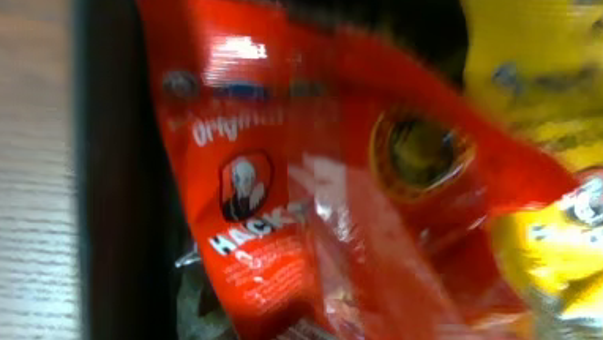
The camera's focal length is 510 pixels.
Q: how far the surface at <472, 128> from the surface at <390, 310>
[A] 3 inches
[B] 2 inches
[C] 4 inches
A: B
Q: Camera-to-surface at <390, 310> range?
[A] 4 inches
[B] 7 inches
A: A
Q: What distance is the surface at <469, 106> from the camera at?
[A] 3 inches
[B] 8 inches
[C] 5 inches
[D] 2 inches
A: C
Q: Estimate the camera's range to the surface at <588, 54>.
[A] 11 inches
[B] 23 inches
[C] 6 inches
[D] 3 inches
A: C
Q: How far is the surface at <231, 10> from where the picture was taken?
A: 5 inches
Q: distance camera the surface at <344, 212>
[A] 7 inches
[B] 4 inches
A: B
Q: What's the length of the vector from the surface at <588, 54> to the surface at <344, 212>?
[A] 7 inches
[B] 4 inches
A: B
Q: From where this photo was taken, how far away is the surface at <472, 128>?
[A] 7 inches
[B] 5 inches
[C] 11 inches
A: B
